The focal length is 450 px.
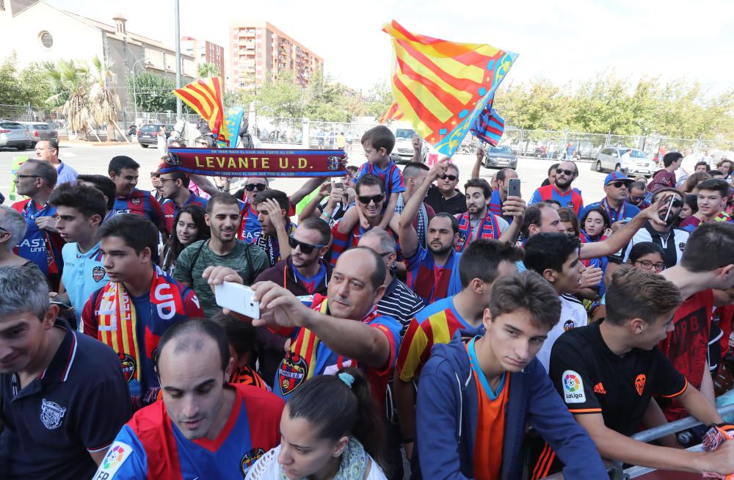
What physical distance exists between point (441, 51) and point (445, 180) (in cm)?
172

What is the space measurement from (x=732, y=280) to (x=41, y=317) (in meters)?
3.58

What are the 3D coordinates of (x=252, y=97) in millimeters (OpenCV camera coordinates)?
(-13059, -16250, 51188)

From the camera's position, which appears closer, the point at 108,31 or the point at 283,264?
the point at 283,264

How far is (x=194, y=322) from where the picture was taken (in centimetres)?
181

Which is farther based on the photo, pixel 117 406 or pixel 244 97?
pixel 244 97

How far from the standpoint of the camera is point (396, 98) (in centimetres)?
519

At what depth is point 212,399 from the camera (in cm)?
172

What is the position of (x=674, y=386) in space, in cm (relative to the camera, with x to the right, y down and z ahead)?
(159, 76, 231)

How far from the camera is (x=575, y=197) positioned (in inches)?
268

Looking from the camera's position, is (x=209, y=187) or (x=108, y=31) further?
(x=108, y=31)

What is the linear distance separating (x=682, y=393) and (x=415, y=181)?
361 cm

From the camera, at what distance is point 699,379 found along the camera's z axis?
2.81 meters

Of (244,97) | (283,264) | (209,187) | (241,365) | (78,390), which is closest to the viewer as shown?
(78,390)

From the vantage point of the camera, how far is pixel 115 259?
2.66 metres

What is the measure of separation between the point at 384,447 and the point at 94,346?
136 cm

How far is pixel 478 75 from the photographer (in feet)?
16.8

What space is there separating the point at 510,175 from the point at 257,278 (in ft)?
15.4

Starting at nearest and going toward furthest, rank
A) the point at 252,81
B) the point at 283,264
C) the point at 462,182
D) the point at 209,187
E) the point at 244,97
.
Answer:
1. the point at 283,264
2. the point at 209,187
3. the point at 462,182
4. the point at 244,97
5. the point at 252,81

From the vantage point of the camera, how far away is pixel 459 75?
514 cm

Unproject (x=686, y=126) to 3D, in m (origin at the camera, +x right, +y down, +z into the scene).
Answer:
(28.87, -10.24, 40.41)

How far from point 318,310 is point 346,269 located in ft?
1.22

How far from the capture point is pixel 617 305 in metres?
2.18
